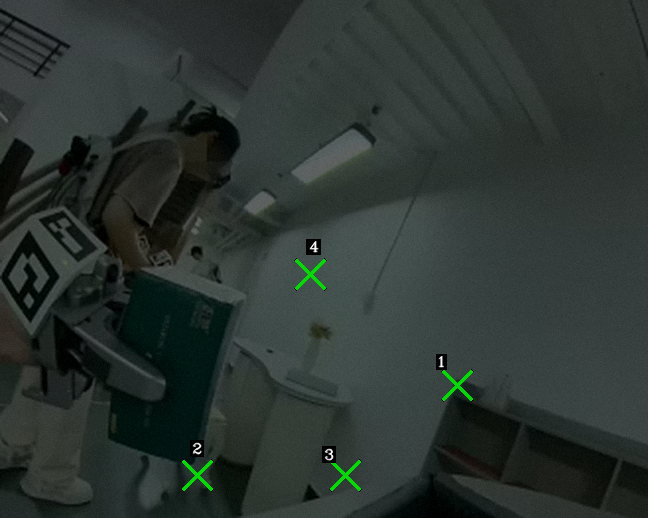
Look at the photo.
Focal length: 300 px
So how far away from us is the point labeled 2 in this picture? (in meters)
1.50 m.
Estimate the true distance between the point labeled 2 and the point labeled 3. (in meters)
They're about 0.87 m apart.
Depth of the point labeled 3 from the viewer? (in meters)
Its depth is about 1.44 m.
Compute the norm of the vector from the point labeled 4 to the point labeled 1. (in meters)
Just about 2.40 m.
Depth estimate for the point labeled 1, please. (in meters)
Estimated at 0.97 m.
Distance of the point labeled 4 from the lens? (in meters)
I'd say 3.26 m.
